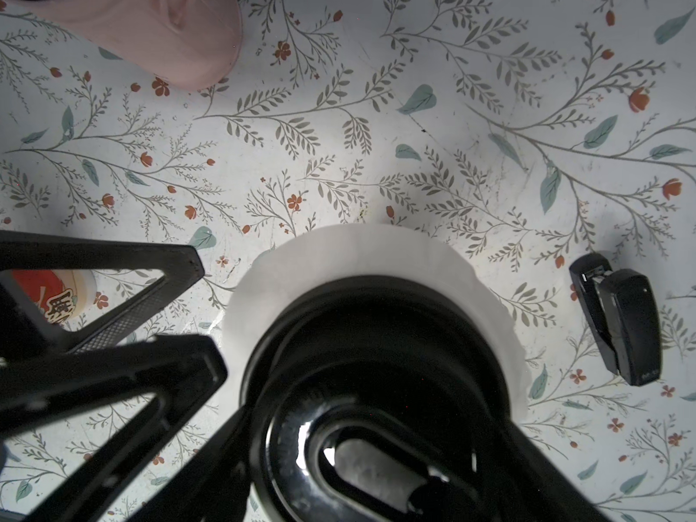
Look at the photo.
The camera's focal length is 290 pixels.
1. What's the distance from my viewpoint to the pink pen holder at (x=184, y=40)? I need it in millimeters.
190 mm
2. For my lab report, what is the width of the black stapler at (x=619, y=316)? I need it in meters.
0.055 m
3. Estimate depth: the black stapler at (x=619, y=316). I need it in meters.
0.223 m
